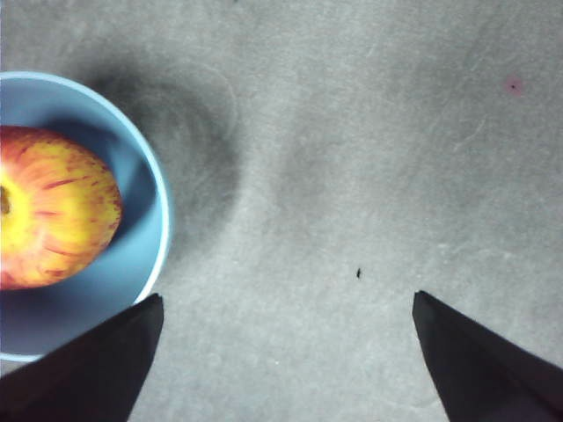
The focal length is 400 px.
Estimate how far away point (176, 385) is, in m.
0.224
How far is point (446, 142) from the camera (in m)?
0.221
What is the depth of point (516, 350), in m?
0.085
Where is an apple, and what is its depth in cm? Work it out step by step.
Location: (62, 198)
Opposite edges: (61, 134), (61, 280)
Apparent size = 280 - 134 = 146 px
Real size ≈ 6.3 cm
Distance = focal length × real size / apparent size = 400 × 6.3 / 146 = 17.3 cm
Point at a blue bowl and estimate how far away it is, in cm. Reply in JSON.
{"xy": [41, 318], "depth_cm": 18.7}
